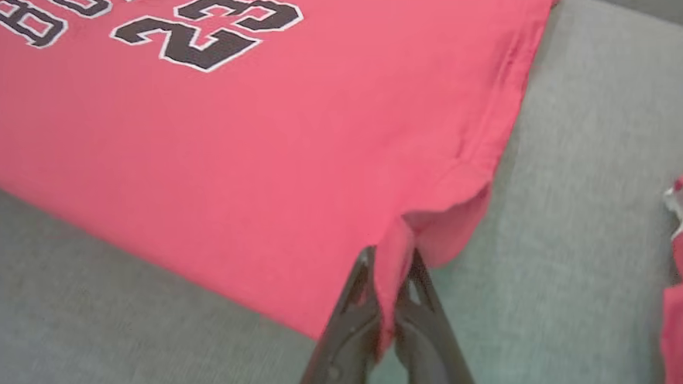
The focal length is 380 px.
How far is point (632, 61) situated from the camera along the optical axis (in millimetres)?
246

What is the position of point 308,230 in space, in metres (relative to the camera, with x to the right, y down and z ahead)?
(-0.015, 0.018, 0.180)

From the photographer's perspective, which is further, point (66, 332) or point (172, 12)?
point (172, 12)

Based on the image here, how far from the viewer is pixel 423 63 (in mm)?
246

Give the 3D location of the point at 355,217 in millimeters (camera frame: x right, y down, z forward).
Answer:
(7, 12, 181)

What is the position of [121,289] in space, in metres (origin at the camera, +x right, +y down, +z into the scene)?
(-0.109, 0.049, 0.197)

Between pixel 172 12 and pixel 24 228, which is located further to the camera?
pixel 172 12

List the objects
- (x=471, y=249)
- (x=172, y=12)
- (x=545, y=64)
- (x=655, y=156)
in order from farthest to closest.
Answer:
(x=172, y=12), (x=545, y=64), (x=655, y=156), (x=471, y=249)

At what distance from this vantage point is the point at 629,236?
0.182 meters

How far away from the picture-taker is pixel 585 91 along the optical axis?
0.235 meters

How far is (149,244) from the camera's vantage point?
0.180 metres

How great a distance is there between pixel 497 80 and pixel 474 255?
0.394ft

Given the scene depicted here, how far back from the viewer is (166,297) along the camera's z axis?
0.630 feet

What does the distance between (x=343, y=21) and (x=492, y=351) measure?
0.748 feet

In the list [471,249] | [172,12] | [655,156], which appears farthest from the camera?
[172,12]

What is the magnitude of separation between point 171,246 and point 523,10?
27.6 centimetres

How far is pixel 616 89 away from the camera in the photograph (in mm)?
235

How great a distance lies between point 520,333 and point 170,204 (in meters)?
0.176

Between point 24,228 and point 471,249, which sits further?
point 24,228

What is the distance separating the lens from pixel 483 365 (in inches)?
6.25

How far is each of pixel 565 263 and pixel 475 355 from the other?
0.067 m

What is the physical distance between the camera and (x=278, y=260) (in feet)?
0.561

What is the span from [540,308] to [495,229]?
0.044 meters
